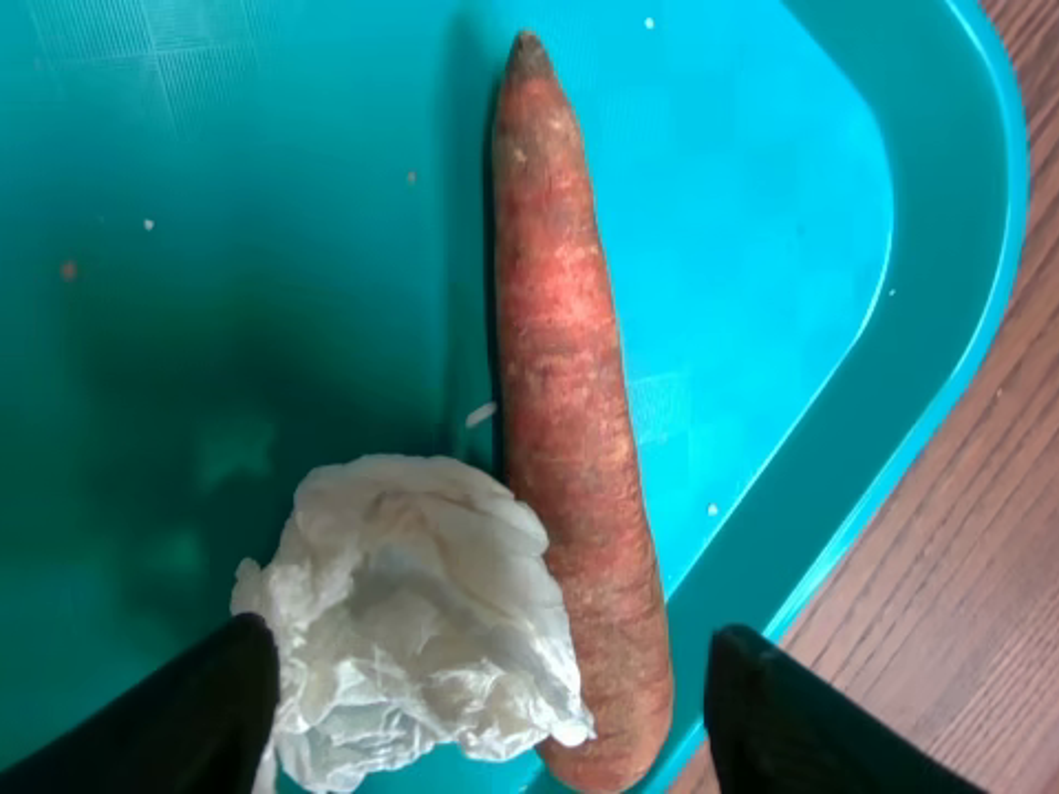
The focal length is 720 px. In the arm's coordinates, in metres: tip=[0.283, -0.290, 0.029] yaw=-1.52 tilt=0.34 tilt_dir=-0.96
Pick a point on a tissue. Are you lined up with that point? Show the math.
Tissue: pixel (415, 618)
Where the gripper would land: (486, 652)
Offset right in the image: about -0.009 m
Offset up in the image: about 0.005 m
Image right, in the arm's axes = (cos(yaw), sin(yaw)) = (cos(-1.52), sin(-1.52)) = (0.051, -0.999)
Image up, in the arm's axes = (-sin(yaw), cos(yaw)) = (0.999, 0.051)
Move = offset right * image right + offset up * image up = -0.009 * (0.051, -0.999) + 0.005 * (0.999, 0.051) = (0.005, 0.009) m
Goal = tip + move = (0.283, -0.290) + (0.005, 0.009) = (0.288, -0.281) m
Length of the move = sqrt(0.005^2 + 0.009^2) = 0.010 m
Lined up (within 0.02 m)? 0.010 < 0.02, so yes
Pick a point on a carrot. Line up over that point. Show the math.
Carrot: pixel (570, 420)
Where the gripper would land: (486, 652)
Offset right in the image: about 0.017 m
Offset up in the image: about 0.026 m
Image right, in the arm's axes = (cos(yaw), sin(yaw)) = (cos(-1.52), sin(-1.52)) = (0.051, -0.999)
Image up, in the arm's axes = (-sin(yaw), cos(yaw)) = (0.999, 0.051)
Move = offset right * image right + offset up * image up = 0.017 * (0.051, -0.999) + 0.026 * (0.999, 0.051) = (0.027, -0.016) m
Goal = tip + move = (0.283, -0.290) + (0.027, -0.016) = (0.310, -0.306) m
Length of the move = sqrt(0.027^2 + (-0.016)^2) = 0.031 m
Lined up already (within 0.02 m)? 0.031 >= 0.02, so no
